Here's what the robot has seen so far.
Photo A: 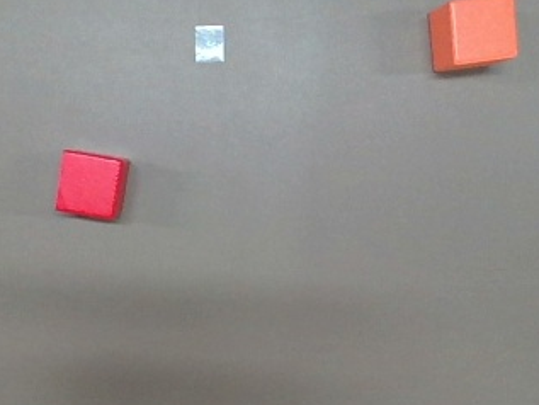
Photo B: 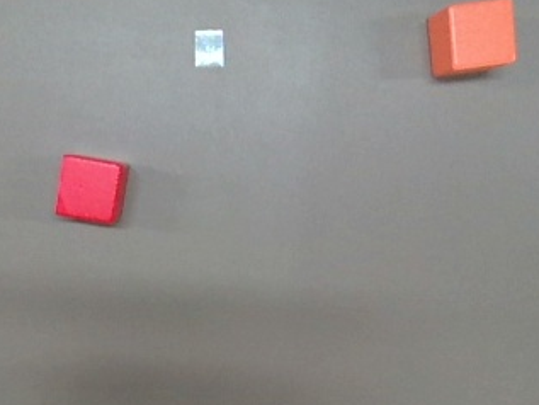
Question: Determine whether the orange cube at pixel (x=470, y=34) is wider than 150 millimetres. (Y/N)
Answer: N

